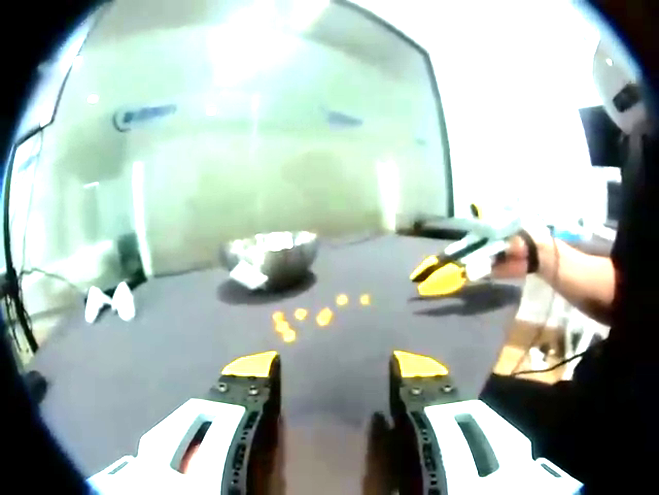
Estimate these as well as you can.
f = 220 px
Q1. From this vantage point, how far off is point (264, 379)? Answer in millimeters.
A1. approximately 79 mm

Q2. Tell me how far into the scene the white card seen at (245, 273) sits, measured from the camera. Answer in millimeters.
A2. approximately 342 mm

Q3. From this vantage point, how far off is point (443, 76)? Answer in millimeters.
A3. approximately 1325 mm

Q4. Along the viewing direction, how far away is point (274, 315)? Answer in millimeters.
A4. approximately 301 mm

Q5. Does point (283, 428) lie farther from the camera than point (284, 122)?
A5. no

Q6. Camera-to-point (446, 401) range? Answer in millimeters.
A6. approximately 61 mm

